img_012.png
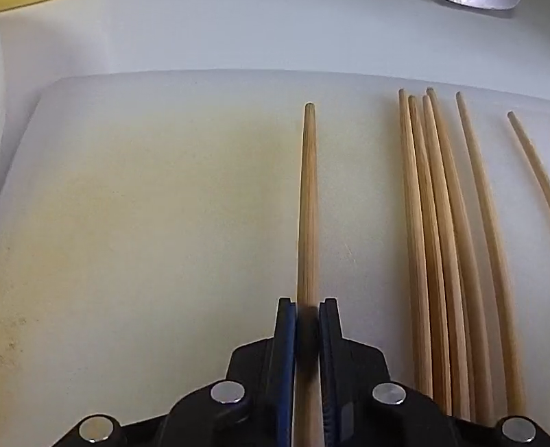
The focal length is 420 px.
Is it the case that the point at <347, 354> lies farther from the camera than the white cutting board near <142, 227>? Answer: no
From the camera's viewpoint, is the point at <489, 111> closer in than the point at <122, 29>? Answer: yes
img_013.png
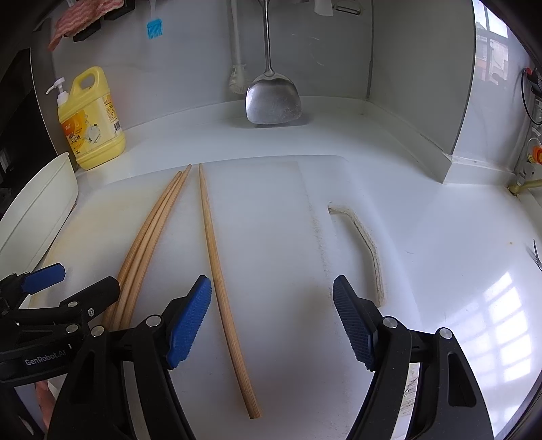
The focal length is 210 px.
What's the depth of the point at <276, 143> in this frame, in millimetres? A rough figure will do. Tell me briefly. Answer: Approximately 286 millimetres.
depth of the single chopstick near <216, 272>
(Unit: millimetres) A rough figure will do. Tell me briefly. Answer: Maybe 134 millimetres.
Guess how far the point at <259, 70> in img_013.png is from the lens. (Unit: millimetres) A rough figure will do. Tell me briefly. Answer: It's roughly 316 millimetres from the lens.
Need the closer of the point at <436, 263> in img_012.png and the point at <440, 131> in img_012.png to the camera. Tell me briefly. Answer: Looks like the point at <436, 263> in img_012.png.
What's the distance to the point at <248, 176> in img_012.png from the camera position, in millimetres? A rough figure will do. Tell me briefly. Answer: About 180 millimetres from the camera.
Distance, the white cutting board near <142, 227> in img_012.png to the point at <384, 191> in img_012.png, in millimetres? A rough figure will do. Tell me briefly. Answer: Around 104 millimetres, point to point.
